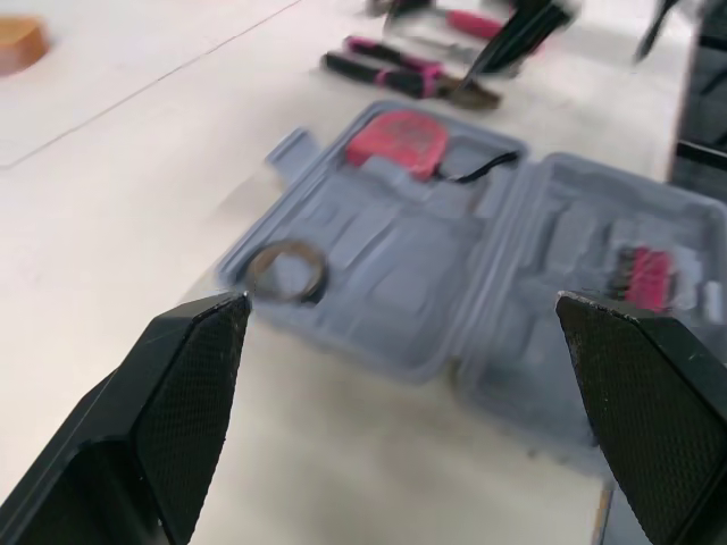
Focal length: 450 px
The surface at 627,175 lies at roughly 28.5 cm from the camera.
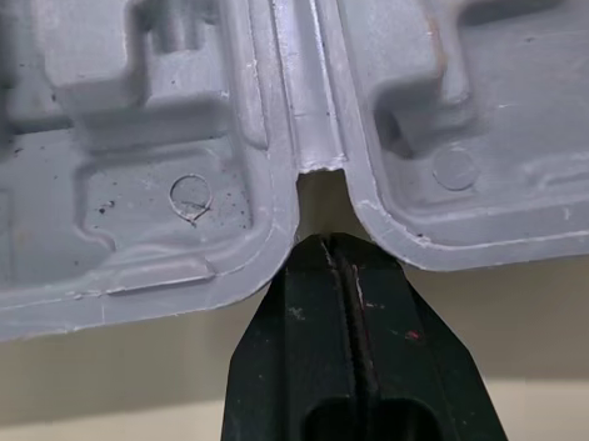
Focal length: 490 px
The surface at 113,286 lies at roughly 8.1 cm from the camera.
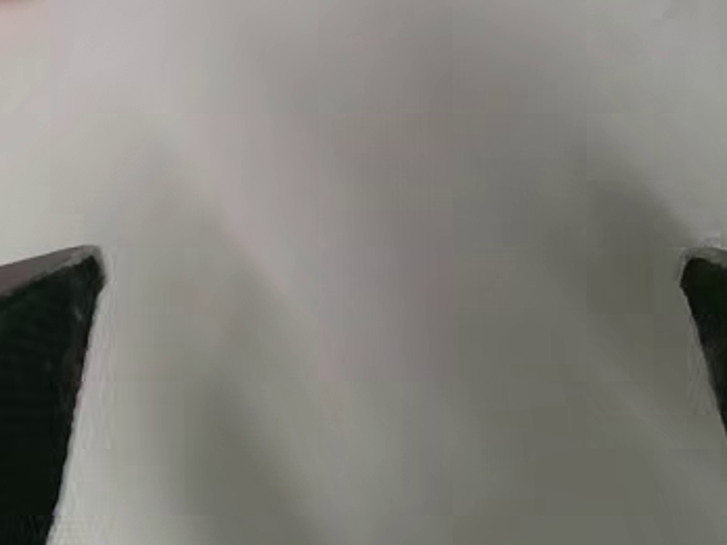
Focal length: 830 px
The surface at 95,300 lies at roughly 9.7 cm from the camera.
